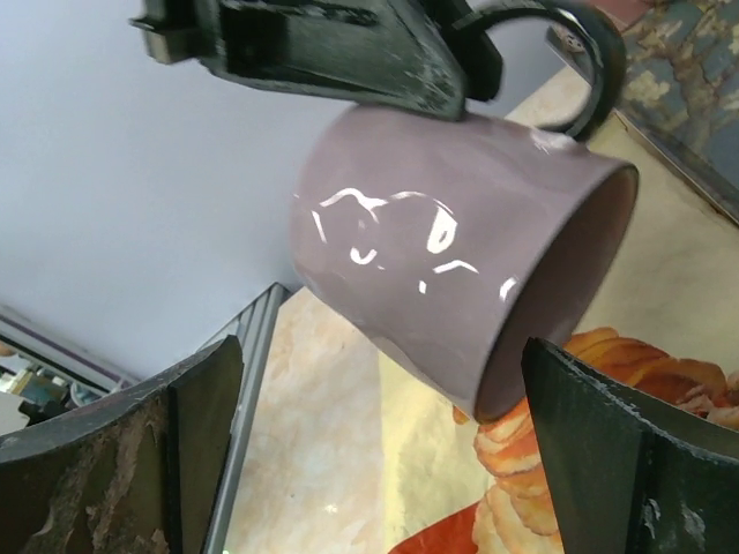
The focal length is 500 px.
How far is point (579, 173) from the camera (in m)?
0.121
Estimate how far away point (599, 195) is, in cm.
14.8
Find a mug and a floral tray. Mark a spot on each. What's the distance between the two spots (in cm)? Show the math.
Mug: pixel (458, 218), depth ≈ 12.3 cm
Floral tray: pixel (714, 103), depth ≈ 26.1 cm
Gap in the image plane ≈ 17.1 cm
Depth gap = 26.1 - 12.3 = 13.8 cm
Straight-line distance = √(gap in the image plane² + depth gap²) = √(17.1² + 13.8²) = 22.0 cm
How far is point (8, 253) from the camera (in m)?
0.580
